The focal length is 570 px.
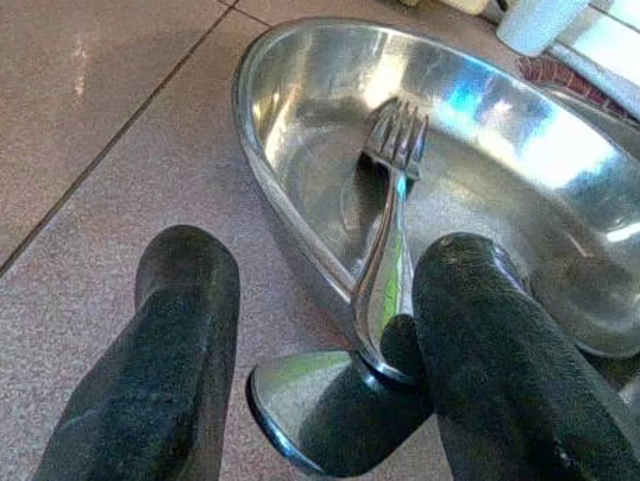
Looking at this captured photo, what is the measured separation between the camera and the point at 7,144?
152mm

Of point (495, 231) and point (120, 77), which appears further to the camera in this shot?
point (495, 231)

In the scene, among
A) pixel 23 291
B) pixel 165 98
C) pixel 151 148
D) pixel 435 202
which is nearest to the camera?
pixel 23 291

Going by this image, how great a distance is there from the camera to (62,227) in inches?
5.56

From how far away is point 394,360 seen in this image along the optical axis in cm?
10.3

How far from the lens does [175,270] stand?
9.3 cm

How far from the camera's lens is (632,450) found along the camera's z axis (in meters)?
0.059

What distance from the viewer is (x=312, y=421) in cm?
8.3

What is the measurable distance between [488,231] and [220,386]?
0.601ft

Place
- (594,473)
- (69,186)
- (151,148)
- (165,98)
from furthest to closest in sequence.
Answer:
1. (165,98)
2. (151,148)
3. (69,186)
4. (594,473)

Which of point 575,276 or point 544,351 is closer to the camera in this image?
point 544,351

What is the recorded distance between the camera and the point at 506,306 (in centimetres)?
8.0

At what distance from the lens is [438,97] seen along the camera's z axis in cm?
26.3

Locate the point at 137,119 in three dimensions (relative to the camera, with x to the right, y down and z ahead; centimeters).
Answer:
(-6.1, -4.0, 18.3)

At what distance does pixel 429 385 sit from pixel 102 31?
0.185 metres

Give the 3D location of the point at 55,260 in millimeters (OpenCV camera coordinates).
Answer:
(-65, 5, 133)

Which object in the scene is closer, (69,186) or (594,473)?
(594,473)

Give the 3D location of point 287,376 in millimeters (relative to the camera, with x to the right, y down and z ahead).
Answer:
(-5, 21, 87)

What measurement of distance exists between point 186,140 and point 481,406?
14.2 cm

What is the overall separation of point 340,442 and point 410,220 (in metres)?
0.145

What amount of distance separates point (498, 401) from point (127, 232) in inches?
4.37

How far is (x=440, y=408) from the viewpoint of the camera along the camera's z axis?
0.089 meters

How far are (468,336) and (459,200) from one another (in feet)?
0.562
